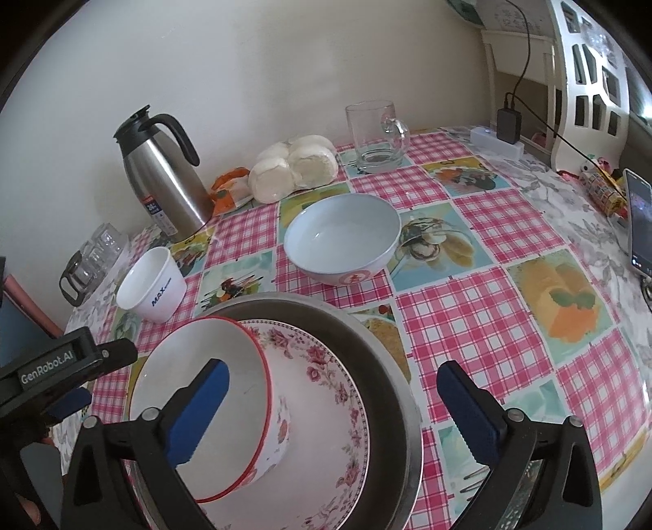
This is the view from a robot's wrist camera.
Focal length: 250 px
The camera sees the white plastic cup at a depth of 26.2 cm.
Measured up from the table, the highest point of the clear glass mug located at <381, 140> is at 10.9 cm.
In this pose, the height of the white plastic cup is 6.2 cm.
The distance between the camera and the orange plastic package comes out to 40.5 cm.
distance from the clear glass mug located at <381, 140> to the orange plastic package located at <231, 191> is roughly 27.4 cm
